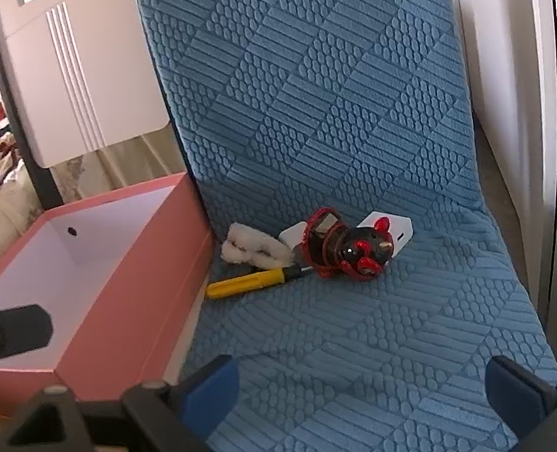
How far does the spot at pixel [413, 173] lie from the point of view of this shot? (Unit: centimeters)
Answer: Approx. 55.3 centimeters
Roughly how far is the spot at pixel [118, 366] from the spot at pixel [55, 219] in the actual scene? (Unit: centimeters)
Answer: Approx. 40.9 centimeters
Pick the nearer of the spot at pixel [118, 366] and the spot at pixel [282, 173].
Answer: The spot at pixel [118, 366]
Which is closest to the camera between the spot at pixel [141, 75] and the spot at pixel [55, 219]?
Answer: The spot at pixel [141, 75]
